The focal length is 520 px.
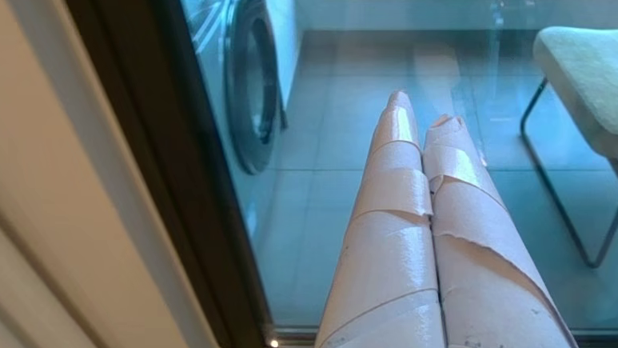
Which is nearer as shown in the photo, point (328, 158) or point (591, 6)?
point (591, 6)

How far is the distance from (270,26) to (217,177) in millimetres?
288

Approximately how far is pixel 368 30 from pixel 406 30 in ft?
0.182

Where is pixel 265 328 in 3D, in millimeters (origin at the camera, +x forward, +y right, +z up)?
(1314, -103, -384)

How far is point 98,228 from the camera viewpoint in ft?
2.855

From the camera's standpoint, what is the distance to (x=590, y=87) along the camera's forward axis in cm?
75.0

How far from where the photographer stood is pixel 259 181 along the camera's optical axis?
3.357 feet

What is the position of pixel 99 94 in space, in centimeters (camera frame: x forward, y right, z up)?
(79.6, -29.9, 11.5)

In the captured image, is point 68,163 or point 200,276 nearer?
point 68,163

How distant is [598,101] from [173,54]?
0.643 m

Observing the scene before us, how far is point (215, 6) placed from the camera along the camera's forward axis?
764mm

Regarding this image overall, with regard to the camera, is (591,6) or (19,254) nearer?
(591,6)

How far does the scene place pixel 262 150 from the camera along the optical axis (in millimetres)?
968

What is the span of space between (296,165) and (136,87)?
0.321 metres

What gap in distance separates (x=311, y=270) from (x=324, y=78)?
0.524m

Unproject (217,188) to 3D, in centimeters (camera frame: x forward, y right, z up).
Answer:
(94.6, -15.8, -2.6)

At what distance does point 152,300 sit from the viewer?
3.314ft

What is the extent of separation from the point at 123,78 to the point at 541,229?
2.604 feet

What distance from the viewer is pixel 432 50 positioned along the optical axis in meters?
0.768

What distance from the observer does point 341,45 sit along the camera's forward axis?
793 millimetres

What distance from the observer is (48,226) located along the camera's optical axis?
87.9 cm
